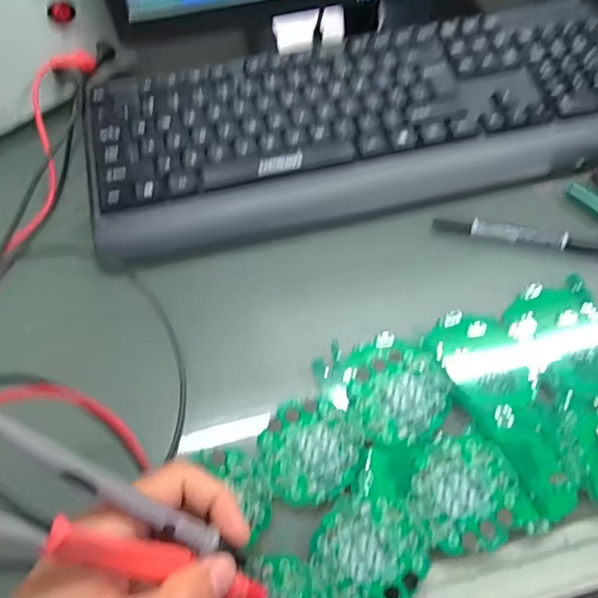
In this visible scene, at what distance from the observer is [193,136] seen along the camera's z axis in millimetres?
402

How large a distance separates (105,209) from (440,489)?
0.282m

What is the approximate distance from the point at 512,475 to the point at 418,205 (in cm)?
19.4

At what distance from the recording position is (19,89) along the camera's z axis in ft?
1.449

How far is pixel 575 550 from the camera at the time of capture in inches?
11.53

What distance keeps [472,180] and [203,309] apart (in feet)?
0.714

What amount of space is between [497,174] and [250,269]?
7.77 inches

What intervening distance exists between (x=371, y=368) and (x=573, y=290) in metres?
0.152

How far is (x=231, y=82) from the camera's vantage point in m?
0.425

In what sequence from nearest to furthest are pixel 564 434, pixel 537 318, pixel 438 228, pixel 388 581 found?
pixel 388 581, pixel 564 434, pixel 537 318, pixel 438 228

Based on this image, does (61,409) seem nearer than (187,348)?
Yes

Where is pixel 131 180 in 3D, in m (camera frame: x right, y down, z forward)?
(-0.119, -0.086, 0.389)

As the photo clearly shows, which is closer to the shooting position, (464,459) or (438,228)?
(464,459)

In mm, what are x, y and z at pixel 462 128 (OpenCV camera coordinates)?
(126, -131, 405)

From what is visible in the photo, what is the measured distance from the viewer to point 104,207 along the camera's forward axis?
0.383 m

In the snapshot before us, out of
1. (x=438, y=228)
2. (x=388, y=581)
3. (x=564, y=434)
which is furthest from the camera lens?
(x=438, y=228)

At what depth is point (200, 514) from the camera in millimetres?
253

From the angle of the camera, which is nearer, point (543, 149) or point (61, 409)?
point (61, 409)

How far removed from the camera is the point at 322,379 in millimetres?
337

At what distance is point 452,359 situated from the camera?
1.093 feet

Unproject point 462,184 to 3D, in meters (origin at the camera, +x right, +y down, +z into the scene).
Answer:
(0.123, -0.086, 0.397)

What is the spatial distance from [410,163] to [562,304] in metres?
0.146

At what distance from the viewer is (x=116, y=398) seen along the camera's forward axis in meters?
0.353
